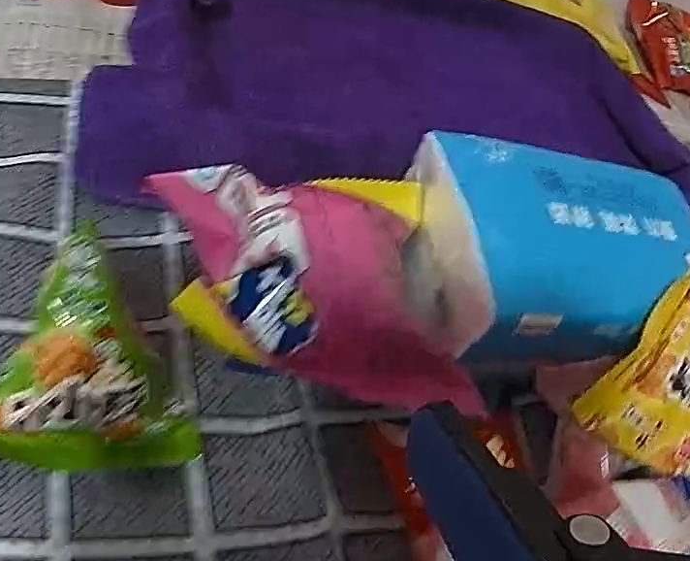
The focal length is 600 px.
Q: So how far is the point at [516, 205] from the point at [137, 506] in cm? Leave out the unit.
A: 16.1
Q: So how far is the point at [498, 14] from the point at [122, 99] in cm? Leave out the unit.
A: 31.3
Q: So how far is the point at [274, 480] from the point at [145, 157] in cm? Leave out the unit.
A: 12.9
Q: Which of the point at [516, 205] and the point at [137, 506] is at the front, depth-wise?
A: point at [137, 506]
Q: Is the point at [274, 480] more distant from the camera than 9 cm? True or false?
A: True
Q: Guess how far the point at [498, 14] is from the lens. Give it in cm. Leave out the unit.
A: 41.1
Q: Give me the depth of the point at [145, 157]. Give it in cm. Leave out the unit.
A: 21.7
